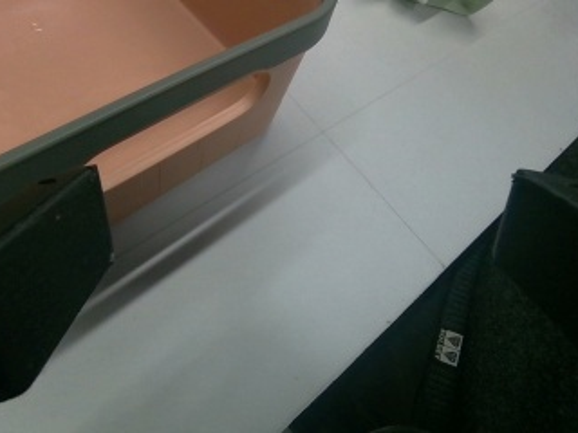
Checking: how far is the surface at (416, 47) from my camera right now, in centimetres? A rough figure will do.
30 centimetres
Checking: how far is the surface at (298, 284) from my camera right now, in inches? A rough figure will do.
8 inches
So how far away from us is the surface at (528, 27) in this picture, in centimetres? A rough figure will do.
35 centimetres
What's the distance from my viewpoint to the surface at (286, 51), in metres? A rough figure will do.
0.15 metres
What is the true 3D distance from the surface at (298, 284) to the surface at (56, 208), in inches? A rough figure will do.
6 inches
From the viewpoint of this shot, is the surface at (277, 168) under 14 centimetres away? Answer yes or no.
No
